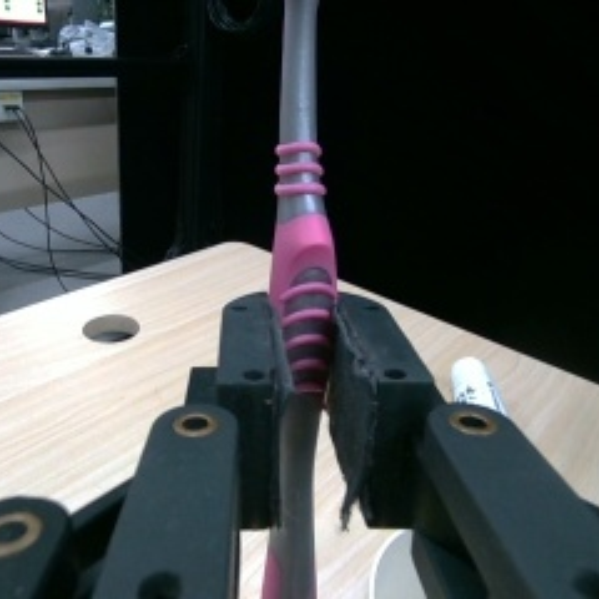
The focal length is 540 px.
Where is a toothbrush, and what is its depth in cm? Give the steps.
Pixel: (303, 285)
Endpoints: (270, 299), (335, 300)
Apparent size = √((335 - 270)² + (300 - 299)²) = 65 px
Actual size ≈ 1.2 cm
Distance = focal length · actual size / apparent size = 540 · 1.2 / 65 = 10.0 cm
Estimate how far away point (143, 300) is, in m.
0.54
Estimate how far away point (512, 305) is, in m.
0.80
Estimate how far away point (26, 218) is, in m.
1.99
